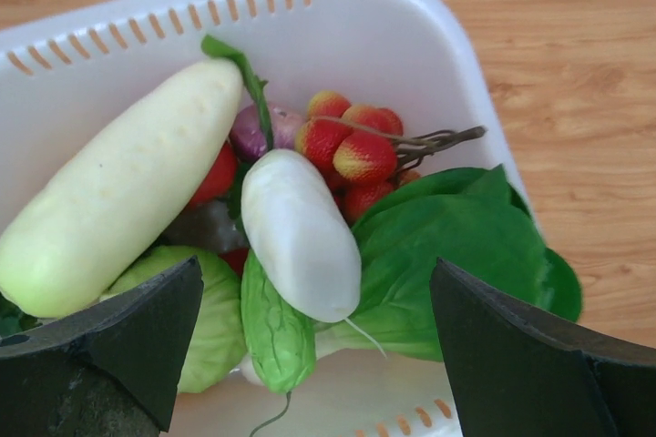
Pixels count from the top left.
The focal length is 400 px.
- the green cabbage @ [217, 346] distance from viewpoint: 24.0 centimetres
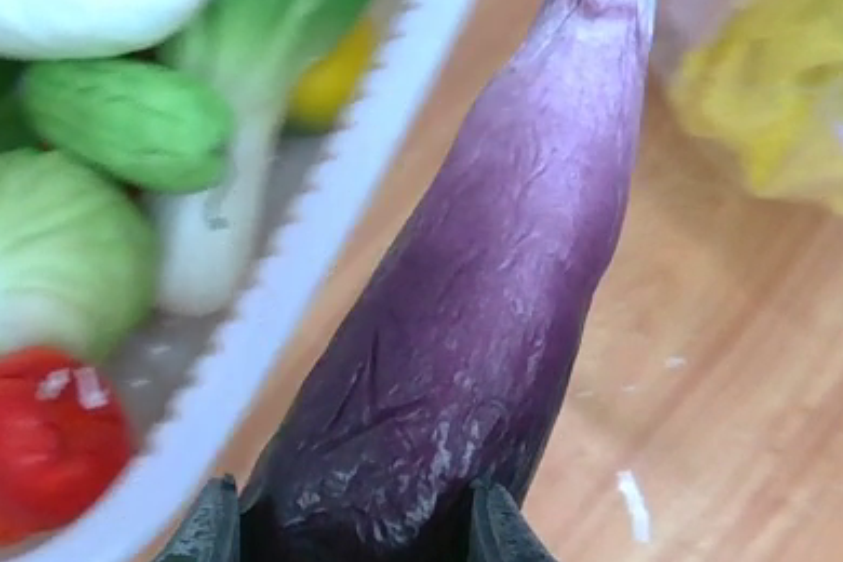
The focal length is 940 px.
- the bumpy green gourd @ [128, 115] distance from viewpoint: 31.2 centimetres
